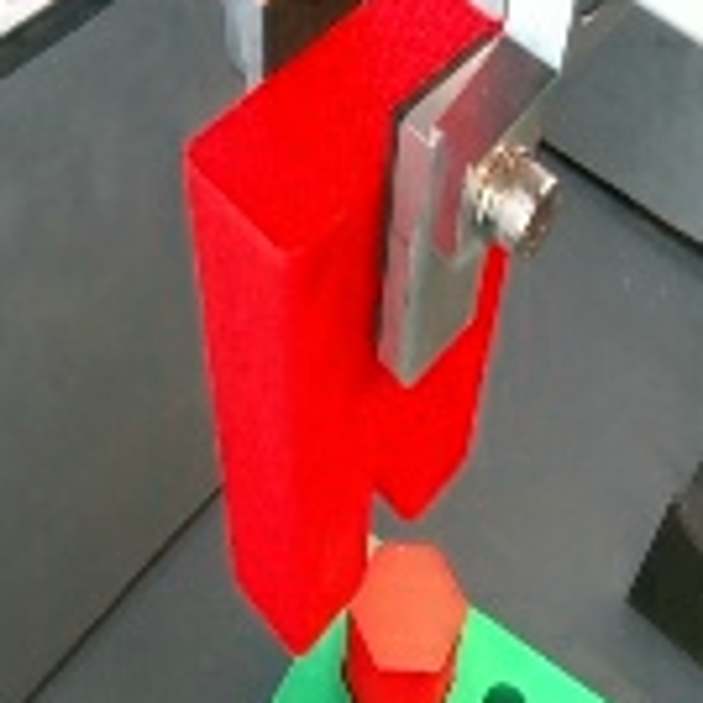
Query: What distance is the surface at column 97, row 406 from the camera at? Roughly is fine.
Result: 445mm
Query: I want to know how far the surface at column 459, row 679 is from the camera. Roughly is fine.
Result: 385mm
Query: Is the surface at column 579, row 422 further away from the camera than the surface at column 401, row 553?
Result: yes
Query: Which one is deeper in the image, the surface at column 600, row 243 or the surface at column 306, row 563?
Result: the surface at column 600, row 243
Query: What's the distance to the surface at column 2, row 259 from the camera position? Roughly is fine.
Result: 418mm
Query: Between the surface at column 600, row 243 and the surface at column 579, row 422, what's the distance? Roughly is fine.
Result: 131mm
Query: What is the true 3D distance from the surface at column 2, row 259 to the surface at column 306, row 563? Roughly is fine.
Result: 306mm
